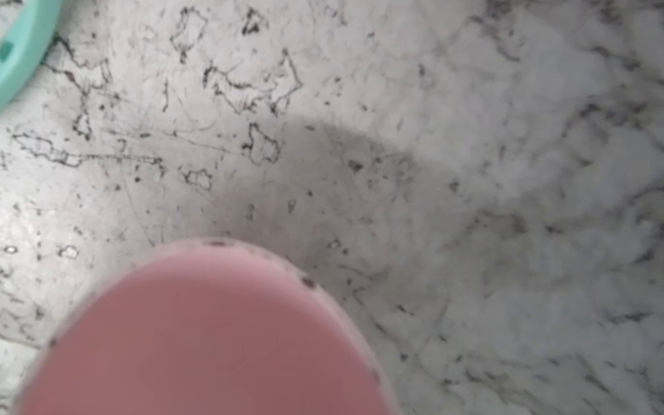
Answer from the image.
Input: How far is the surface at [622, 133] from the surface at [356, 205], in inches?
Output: 2.4 inches
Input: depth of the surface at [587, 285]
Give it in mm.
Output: 134 millimeters
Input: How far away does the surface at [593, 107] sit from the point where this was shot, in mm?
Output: 123 millimeters
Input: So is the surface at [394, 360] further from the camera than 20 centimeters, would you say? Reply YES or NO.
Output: NO
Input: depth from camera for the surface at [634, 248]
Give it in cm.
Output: 13.4 centimeters
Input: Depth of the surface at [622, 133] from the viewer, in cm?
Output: 12.7 centimeters
